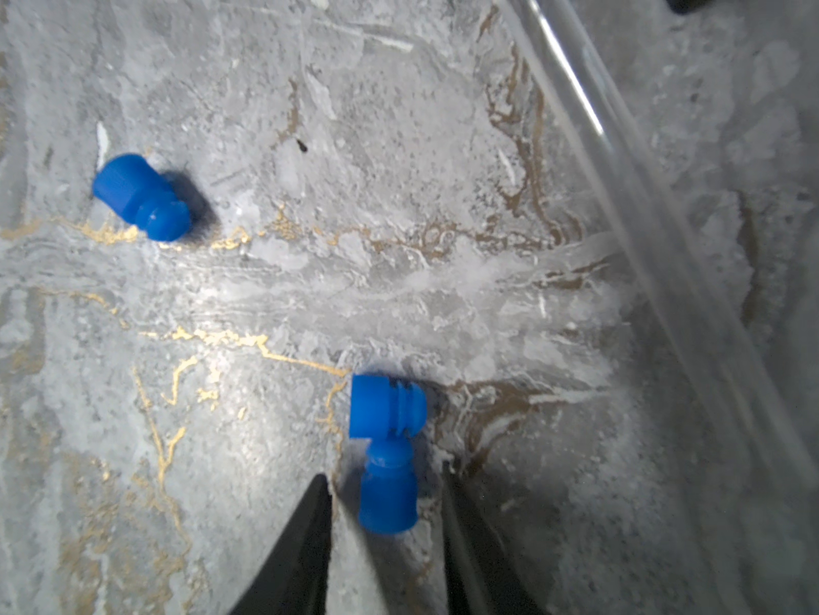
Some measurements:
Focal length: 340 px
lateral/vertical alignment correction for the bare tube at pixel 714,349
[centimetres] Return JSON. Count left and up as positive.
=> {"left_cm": -9.2, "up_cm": 3.2}
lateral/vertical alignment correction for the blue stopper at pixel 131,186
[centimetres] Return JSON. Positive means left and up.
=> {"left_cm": 6.9, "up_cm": 7.3}
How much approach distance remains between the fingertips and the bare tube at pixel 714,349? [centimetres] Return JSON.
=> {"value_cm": 2.1}
